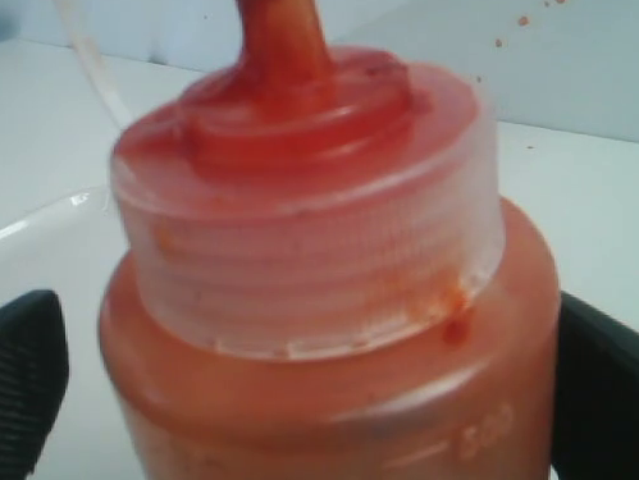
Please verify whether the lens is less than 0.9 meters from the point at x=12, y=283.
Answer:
Yes
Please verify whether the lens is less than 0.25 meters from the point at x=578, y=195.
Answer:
No
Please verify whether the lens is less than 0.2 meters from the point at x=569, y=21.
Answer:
No
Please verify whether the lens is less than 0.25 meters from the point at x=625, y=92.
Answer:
No
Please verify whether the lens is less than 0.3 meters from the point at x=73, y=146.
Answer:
No
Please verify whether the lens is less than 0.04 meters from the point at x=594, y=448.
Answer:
No
